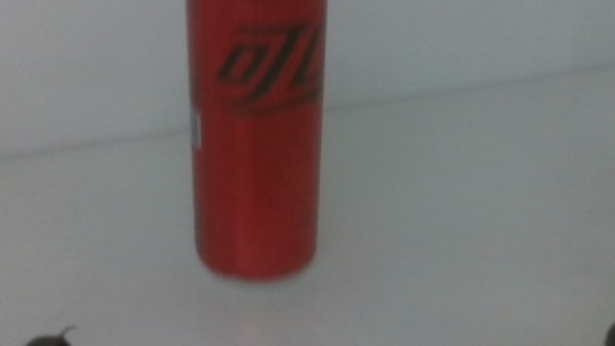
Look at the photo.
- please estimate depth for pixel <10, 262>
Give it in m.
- Looks like 0.379 m.
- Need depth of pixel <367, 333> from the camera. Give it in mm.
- Its depth is about 351 mm.
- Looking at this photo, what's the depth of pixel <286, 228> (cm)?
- Roughly 35.4 cm.
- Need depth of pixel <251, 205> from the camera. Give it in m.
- Maybe 0.338 m.
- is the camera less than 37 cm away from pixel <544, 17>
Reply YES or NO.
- NO
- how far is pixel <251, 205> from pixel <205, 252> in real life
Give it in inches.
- ~1.6 in
